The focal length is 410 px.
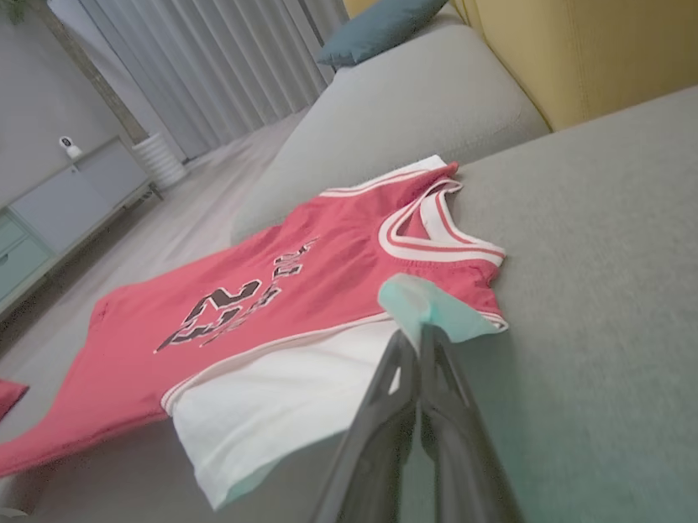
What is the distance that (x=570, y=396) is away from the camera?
0.167m

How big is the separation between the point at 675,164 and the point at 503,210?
0.119 m

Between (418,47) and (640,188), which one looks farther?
(418,47)

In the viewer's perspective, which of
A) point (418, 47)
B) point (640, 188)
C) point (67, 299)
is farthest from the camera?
point (67, 299)

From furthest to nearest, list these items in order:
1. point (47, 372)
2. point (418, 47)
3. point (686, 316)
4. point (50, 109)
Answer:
point (50, 109) > point (418, 47) > point (47, 372) > point (686, 316)

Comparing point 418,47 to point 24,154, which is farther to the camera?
point 24,154

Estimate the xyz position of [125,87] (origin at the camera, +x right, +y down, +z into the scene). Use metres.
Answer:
(-1.845, -1.441, 3.903)

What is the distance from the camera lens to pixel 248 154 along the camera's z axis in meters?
3.276

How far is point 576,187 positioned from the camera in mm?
286

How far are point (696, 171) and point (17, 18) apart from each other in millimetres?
4047

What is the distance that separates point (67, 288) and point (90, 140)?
1399 mm

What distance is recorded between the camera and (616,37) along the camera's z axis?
1.440 ft

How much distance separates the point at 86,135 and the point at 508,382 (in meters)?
3.877

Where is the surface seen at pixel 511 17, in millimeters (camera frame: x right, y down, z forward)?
(275, -416, 707)

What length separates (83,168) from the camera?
2.801 metres

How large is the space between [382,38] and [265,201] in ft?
3.649

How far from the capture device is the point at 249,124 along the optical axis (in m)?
4.091

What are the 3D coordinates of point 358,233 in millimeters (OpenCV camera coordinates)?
(8, -21, 322)

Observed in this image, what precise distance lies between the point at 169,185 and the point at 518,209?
3661 mm

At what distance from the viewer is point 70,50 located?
323.5 cm

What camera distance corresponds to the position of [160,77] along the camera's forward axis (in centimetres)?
400.1

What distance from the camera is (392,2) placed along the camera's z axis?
1.682 metres

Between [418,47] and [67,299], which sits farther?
[67,299]
